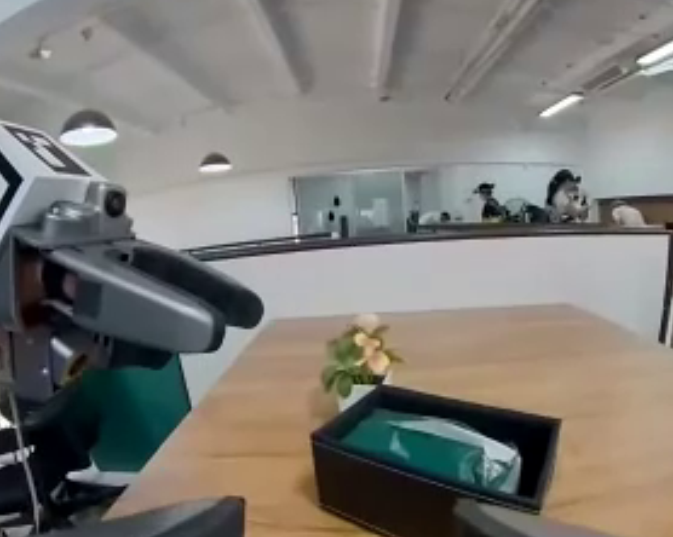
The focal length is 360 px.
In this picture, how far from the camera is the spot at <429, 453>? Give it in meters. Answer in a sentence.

The spot at <429, 453> appears at a camera distance of 0.285 meters.

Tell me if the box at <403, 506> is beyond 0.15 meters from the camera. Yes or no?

yes

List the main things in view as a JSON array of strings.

["wooden table", "black open box", "green package", "potted flower", "robot gripper", "white partition", "hanging lamps", "ceiling lights"]

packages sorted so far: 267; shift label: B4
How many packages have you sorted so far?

267 packages

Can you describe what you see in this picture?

A wooden table holds a small potted flower and an open black box with a green and clear plastic package inside, with a robot gripper on the left and a bright white room with hanging lamps behind.

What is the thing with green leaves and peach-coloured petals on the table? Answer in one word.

Plant

